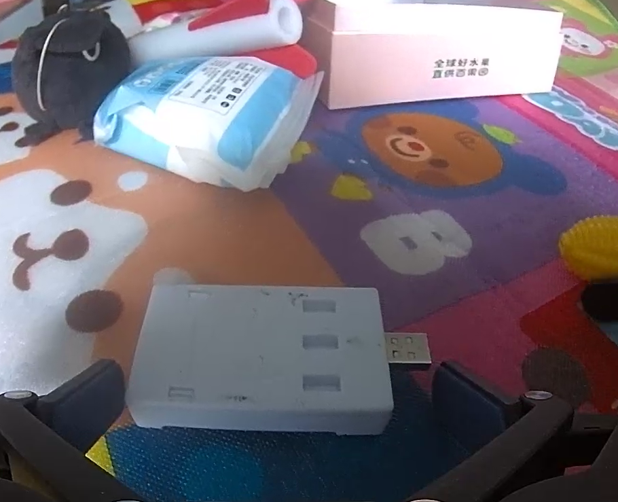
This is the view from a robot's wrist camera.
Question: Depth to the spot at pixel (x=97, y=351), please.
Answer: 163 mm

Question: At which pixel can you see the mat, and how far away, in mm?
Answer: (x=410, y=216), 228 mm

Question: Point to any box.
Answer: (x=437, y=45)

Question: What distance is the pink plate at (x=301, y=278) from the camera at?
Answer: Pink plate not visible

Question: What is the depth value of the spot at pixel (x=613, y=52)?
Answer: 504 mm

